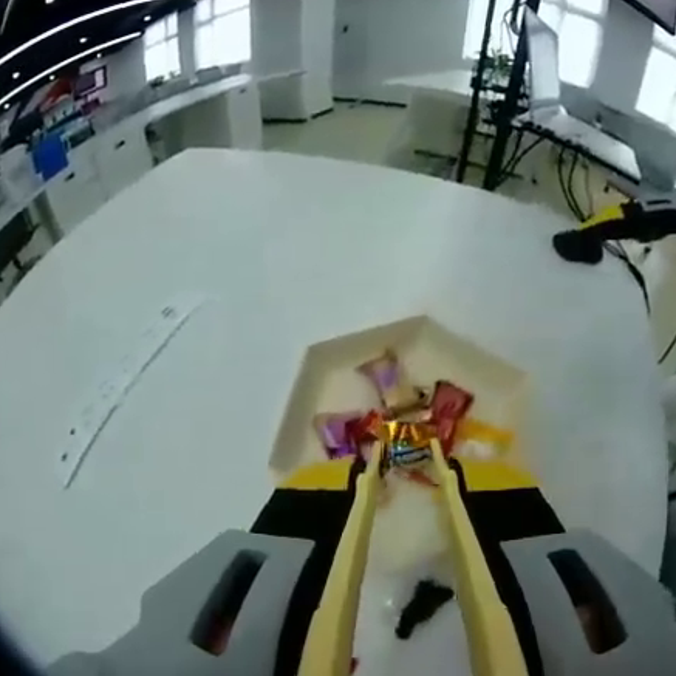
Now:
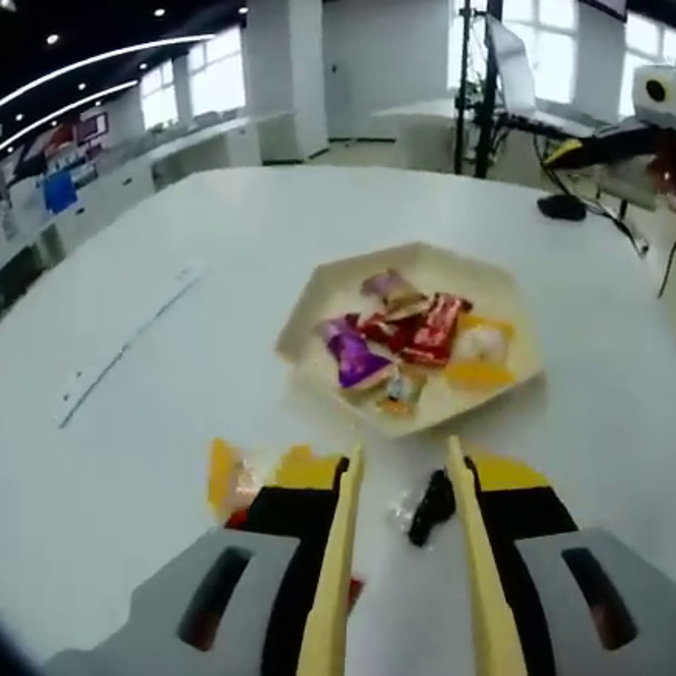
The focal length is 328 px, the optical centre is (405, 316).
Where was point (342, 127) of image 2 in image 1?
[348, 88]
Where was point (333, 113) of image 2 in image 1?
[340, 74]
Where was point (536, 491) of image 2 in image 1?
on the gripper
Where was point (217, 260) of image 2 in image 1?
[202, 294]
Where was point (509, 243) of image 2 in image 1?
[519, 299]
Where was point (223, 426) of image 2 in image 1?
[227, 517]
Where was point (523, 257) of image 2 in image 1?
[532, 321]
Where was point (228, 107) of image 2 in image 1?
[232, 61]
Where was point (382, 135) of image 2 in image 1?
[391, 99]
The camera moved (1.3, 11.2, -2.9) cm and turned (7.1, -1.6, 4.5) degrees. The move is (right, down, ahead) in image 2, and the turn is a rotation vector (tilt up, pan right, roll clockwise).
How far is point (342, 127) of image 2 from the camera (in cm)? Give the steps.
In image 1: (348, 88)
Lens distortion: too large to triangulate
Depth: about 422.4 cm
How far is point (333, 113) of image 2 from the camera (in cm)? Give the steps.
In image 1: (340, 74)
Lens distortion: too large to triangulate
Depth: about 409.5 cm
